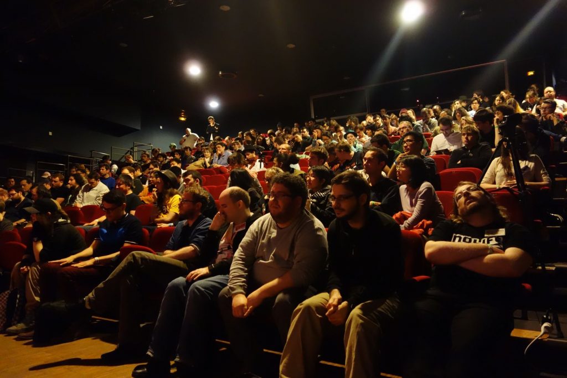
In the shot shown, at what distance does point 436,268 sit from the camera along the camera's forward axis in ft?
5.44

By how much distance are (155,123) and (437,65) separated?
9.42 m

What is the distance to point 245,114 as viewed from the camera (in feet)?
44.3

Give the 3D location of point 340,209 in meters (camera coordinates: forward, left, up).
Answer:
(1.68, -0.26, -0.09)

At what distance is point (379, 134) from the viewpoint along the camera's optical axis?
3.58m

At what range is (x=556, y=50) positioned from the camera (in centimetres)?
858

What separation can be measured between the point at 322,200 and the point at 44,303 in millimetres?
2159

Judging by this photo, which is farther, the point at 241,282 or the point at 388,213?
the point at 388,213

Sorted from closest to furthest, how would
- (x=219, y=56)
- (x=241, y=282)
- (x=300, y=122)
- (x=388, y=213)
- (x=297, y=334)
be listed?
(x=297, y=334) → (x=241, y=282) → (x=388, y=213) → (x=219, y=56) → (x=300, y=122)

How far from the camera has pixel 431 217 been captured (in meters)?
2.36

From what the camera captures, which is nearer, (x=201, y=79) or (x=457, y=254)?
(x=457, y=254)

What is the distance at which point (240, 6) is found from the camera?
6.74m

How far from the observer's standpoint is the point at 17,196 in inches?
241

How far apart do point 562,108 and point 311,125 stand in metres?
5.08

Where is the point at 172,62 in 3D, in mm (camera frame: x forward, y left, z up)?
(9148, 2767, 3146)

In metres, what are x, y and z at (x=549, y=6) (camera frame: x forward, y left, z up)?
(6.98, -5.05, 3.47)

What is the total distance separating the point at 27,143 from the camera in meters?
9.64

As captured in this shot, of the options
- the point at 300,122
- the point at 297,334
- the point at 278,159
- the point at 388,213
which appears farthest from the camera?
the point at 300,122

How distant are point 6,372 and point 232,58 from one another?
26.8 ft

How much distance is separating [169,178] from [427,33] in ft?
22.8

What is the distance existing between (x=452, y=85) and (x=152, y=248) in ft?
31.0

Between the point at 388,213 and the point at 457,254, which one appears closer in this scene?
the point at 457,254

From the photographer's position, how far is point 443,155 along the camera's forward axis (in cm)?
429
